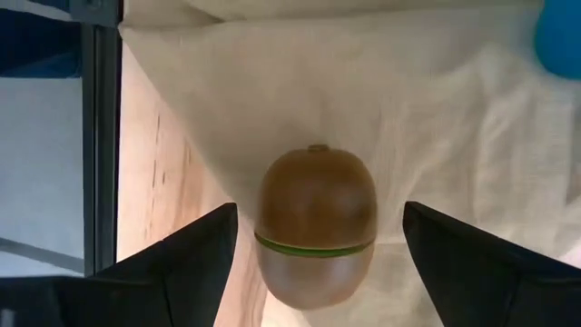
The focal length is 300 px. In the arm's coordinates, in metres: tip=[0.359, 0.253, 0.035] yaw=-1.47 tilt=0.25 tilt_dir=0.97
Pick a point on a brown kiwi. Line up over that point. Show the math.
Brown kiwi: pixel (315, 231)
Going straight down, the gripper lands at: (325, 215)
Error right in the picture ~ -0.003 m
Error up in the picture ~ -0.005 m
Picture right, in the arm's axes = (cos(yaw), sin(yaw)) = (cos(-1.47), sin(-1.47)) = (0.101, -0.995)
Picture up, in the arm's axes = (-sin(yaw), cos(yaw)) = (0.995, 0.101)
Move = error right * picture right + error up * picture up = -0.003 * (0.101, -0.995) + (-0.005) * (0.995, 0.101) = (-0.005, 0.002) m
New position = tip + move = (0.359, 0.253) + (-0.005, 0.002) = (0.354, 0.255) m
Distance to move = sqrt((-0.005)**2 + 0.002**2) = 0.005 m
Lined up already (within 0.02 m)? 0.005 < 0.02, so yes
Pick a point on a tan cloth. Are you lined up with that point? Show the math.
Tan cloth: pixel (418, 87)
Going straight down, the gripper lands at: (325, 215)
Error right in the picture ~ 0.034 m
Error up in the picture ~ 0.048 m
Picture right, in the arm's axes = (cos(yaw), sin(yaw)) = (cos(-1.47), sin(-1.47)) = (0.101, -0.995)
Picture up, in the arm's axes = (-sin(yaw), cos(yaw)) = (0.995, 0.101)
Move = error right * picture right + error up * picture up = 0.034 * (0.101, -0.995) + 0.048 * (0.995, 0.101) = (0.051, -0.029) m
New position = tip + move = (0.359, 0.253) + (0.051, -0.029) = (0.410, 0.224) m
Distance to move = sqrt(0.051**2 + (-0.029)**2) = 0.059 m
Lined up (within 0.02 m)? 0.059 >= 0.02, so no
